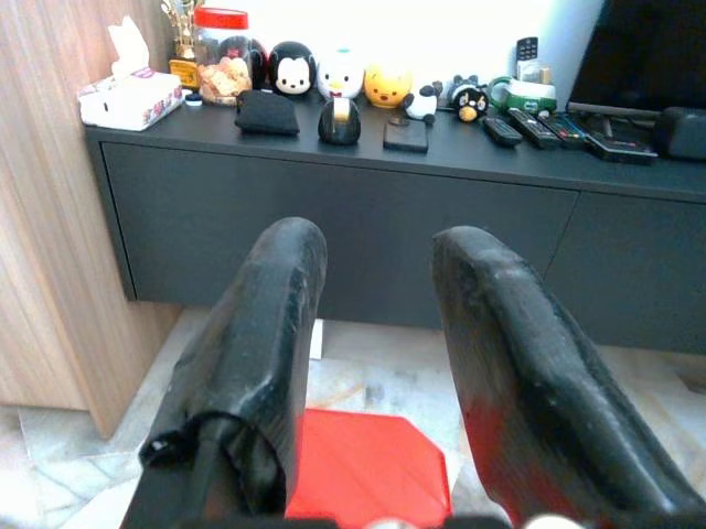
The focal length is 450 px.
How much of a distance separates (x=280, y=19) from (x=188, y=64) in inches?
9.23

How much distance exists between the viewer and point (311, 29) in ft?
3.21

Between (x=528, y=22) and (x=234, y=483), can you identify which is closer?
(x=234, y=483)

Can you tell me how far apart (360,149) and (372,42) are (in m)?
0.39

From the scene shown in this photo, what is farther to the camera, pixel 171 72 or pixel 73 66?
pixel 171 72

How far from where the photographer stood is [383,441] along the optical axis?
417mm

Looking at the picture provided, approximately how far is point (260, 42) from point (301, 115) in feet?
0.91

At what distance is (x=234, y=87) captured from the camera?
85.1 centimetres

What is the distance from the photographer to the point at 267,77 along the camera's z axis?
95.2cm

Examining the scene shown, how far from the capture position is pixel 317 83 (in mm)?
944

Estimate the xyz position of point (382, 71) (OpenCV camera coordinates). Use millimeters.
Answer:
(70, -382, 919)

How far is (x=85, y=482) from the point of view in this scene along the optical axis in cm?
79.9

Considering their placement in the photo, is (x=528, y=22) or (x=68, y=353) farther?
(x=528, y=22)

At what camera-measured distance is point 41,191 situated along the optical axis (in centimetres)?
61.8

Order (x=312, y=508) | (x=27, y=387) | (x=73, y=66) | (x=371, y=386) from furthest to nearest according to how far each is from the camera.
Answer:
(x=371, y=386) > (x=27, y=387) > (x=73, y=66) > (x=312, y=508)

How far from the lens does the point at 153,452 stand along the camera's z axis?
0.229 feet

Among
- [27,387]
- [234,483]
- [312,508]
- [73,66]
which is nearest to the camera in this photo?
[234,483]

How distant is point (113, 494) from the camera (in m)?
0.79

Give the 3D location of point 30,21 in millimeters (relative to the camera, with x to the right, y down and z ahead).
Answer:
(-411, -302, 578)

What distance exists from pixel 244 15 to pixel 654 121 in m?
0.84

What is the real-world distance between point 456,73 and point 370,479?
35.86 inches

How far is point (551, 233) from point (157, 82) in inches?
28.45

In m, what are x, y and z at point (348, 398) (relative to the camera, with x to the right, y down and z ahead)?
(-0.001, 0.328, 1.006)
